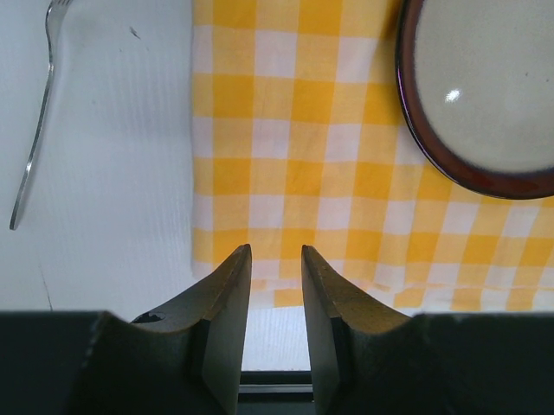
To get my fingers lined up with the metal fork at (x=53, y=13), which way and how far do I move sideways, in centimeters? left by 12.7 centimeters
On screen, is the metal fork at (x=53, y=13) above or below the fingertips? above
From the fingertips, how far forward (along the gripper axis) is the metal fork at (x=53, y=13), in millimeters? approx. 127 millimeters
